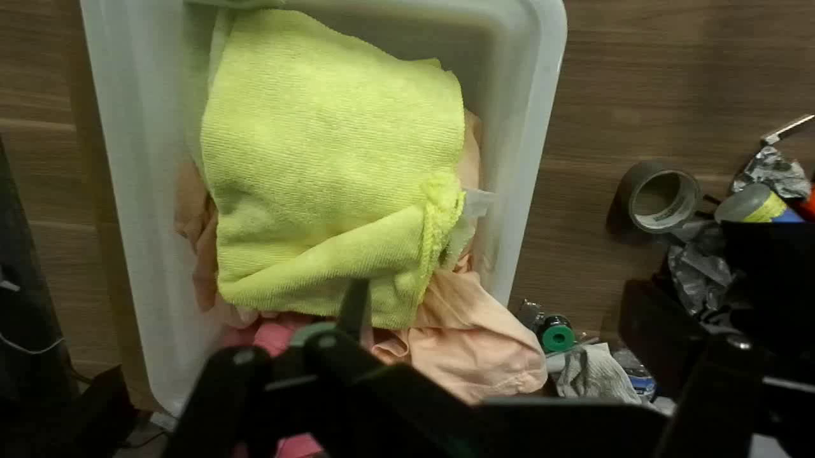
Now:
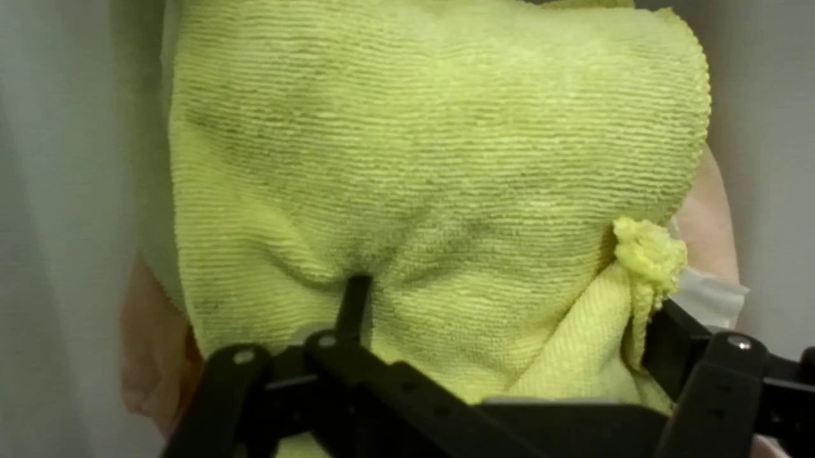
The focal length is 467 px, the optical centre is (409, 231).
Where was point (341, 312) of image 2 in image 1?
on the gripper
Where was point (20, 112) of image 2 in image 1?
[145, 90]
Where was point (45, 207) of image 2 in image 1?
[152, 133]
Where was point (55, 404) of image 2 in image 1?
[150, 222]
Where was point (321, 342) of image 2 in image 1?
on the gripper
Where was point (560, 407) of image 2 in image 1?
on the gripper
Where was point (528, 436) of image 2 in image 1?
on the gripper
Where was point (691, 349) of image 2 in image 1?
on the gripper
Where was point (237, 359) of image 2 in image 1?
on the gripper
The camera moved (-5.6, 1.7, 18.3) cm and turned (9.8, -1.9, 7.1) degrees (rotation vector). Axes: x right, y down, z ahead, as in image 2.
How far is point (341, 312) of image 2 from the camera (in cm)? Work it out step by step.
Same point in image 1: it moves with the camera, so can't triangulate
Depth by eye: about 13.3 cm
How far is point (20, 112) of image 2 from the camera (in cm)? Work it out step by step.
Same point in image 1: (145, 90)
Lens distortion: small
Without the rotation = (145, 90) rotated by (-9.8, 1.9, -7.1) degrees = (163, 206)
Disparity in x = 163 - 20 = 143 px
Pixels from centre = 163 - 409 = -246 px
Depth = (focal length * move right - pixels from centre * move ahead) / disparity = (467 * (-5.6) - (-246) * 18.3) / 143 = (-2615.2 - (-4501.8)) / 143 = 1886.6 / 143 = 13.2 cm
